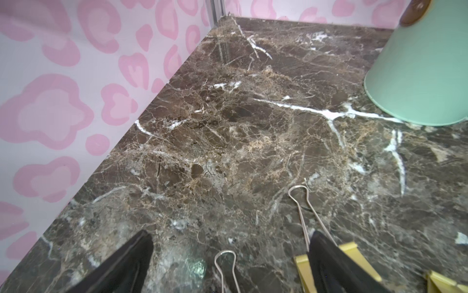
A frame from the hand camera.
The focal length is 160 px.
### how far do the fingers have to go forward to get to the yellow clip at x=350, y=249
0.7 inches

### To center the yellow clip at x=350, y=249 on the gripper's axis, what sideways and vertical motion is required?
Right: 3.8 inches, down: 1.5 inches

